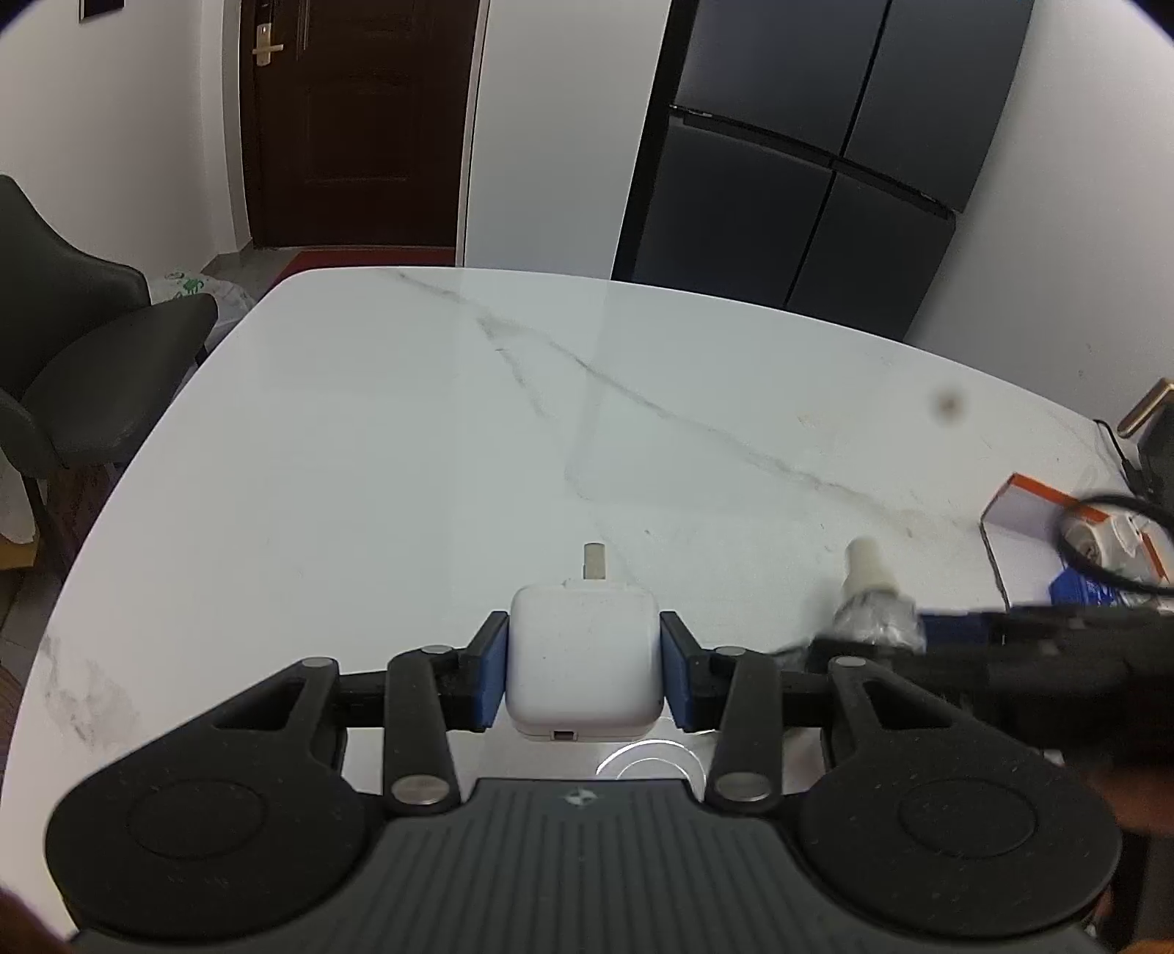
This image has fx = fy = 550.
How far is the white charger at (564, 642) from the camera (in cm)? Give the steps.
Real size ≈ 3.8 cm
Edge pixels: (509, 642), (659, 642)
Size in the image = 659 − 509 = 150 px
Depth = focal length × real size / size in the image = 550 × 3.8 / 150 = 13.9 cm
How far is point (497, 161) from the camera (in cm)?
96.8
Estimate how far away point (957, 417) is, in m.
0.446
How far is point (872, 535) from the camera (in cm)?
31.4
